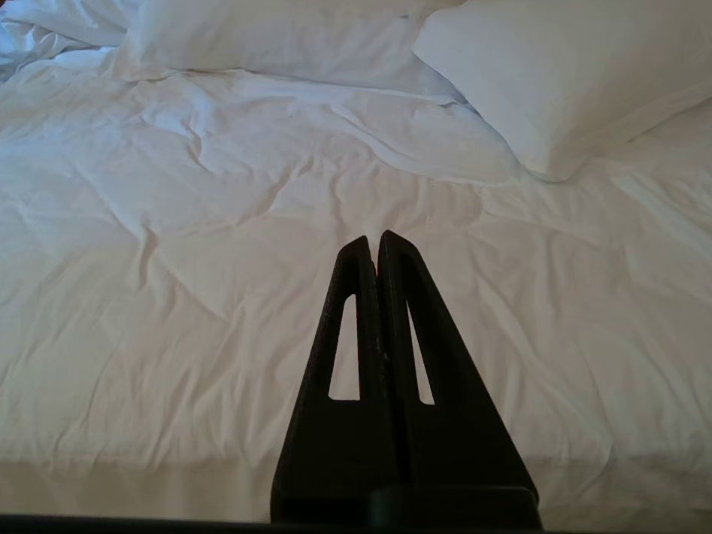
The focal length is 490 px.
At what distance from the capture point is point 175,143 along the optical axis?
837 mm

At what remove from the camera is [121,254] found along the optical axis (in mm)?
613

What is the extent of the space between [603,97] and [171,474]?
0.776 metres

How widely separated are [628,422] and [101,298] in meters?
0.575

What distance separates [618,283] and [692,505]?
0.779 ft

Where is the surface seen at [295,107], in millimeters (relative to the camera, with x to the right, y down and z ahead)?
(-117, -312, 941)

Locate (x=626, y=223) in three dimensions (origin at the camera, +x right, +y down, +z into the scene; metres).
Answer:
(0.365, -0.058, 0.666)

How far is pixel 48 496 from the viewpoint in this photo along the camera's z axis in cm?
48.0

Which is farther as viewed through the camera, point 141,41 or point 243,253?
point 141,41

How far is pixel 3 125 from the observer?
881mm

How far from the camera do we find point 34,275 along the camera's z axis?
582 millimetres

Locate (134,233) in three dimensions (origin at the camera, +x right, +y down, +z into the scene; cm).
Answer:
(-30.3, -4.6, 64.8)

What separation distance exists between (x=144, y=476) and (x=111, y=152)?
1.896 feet

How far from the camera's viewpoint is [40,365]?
0.491m

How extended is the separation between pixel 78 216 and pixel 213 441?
1.365 feet

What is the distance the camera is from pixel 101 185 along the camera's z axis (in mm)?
736

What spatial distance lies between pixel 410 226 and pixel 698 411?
0.374m

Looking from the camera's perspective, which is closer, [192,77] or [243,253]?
[243,253]

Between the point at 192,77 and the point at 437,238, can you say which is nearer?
the point at 437,238

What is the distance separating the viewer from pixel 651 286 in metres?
0.578

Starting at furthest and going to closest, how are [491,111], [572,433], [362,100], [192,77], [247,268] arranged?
1. [192,77]
2. [362,100]
3. [491,111]
4. [247,268]
5. [572,433]

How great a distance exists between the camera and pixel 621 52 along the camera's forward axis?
0.771m

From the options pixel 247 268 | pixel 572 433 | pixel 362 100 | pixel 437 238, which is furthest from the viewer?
pixel 362 100
